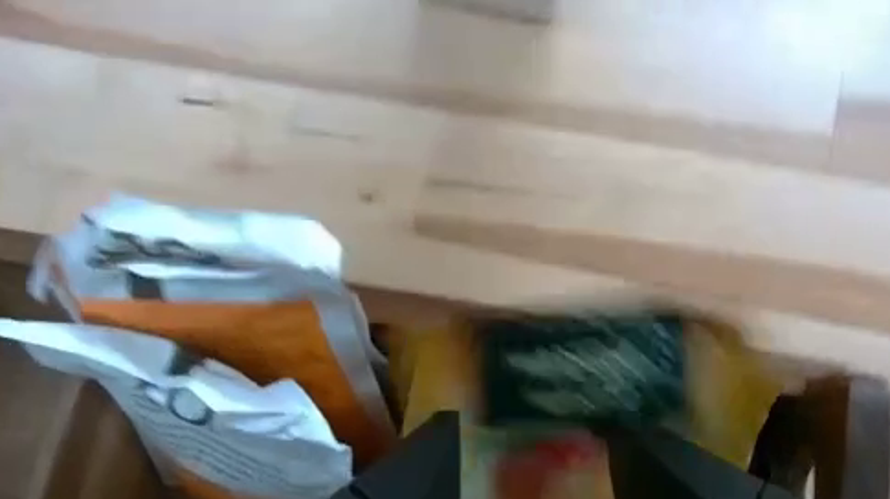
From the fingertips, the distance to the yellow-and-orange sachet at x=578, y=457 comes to 0.010 metres.
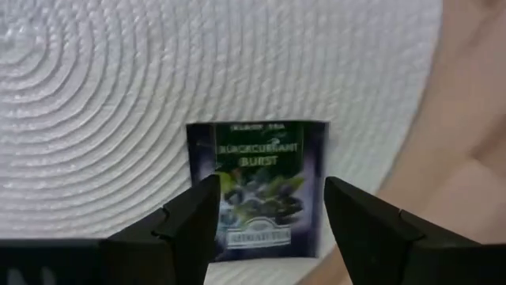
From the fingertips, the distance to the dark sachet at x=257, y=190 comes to 0.021 metres.
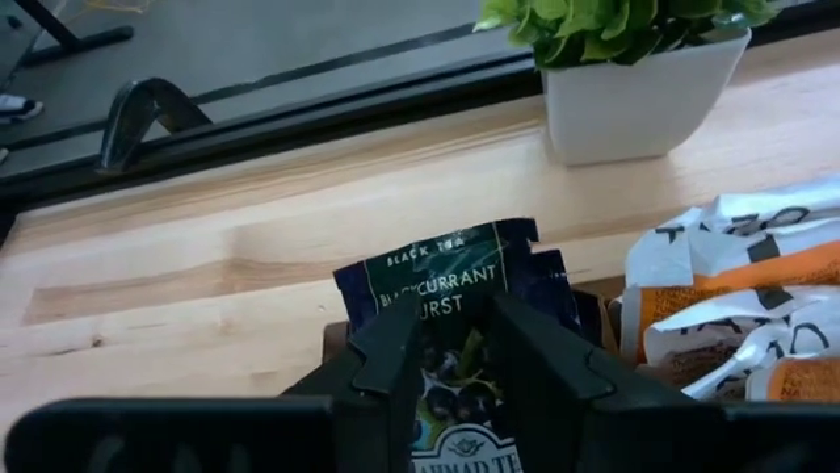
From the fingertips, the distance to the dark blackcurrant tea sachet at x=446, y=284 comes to 0.011 metres.
